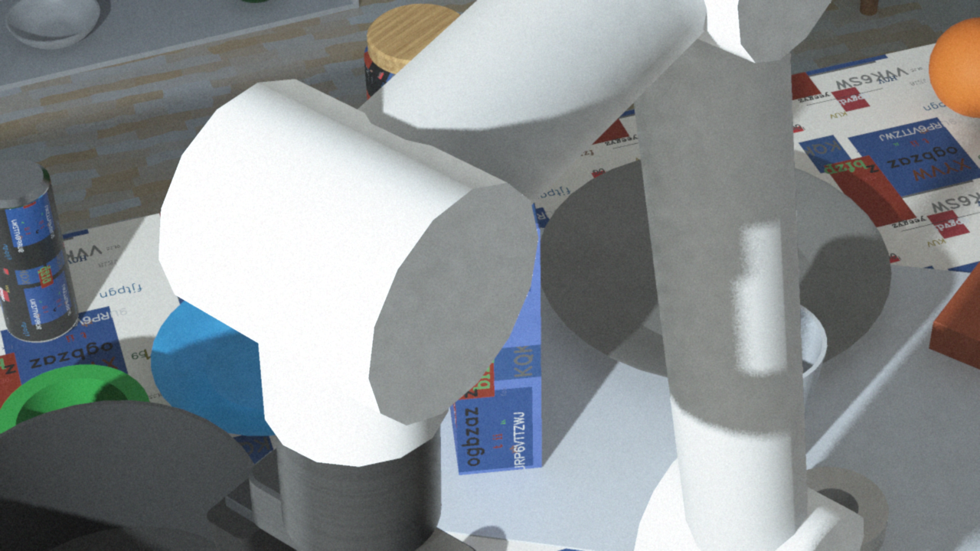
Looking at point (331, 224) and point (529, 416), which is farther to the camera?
point (529, 416)

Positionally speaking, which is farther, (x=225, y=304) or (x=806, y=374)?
(x=806, y=374)

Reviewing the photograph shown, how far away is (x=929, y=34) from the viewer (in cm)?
318.8

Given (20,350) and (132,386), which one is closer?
(132,386)

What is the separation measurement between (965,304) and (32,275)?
659 millimetres

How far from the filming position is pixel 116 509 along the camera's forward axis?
4.328 feet

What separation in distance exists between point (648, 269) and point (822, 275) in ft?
0.422

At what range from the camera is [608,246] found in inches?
60.06

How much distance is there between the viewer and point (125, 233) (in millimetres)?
1561

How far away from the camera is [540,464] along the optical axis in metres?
1.362

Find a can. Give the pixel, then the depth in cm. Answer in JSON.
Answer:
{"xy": [33, 256], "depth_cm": 141.5}

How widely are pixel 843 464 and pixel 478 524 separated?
0.250 meters

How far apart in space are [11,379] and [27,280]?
0.244 ft

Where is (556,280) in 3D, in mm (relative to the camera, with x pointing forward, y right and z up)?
(1481, 49, -4)

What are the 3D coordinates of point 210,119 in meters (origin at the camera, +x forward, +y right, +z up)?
(0.672, -0.093, 0.052)

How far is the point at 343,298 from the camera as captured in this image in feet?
2.076

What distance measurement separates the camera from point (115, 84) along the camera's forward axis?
3136 millimetres
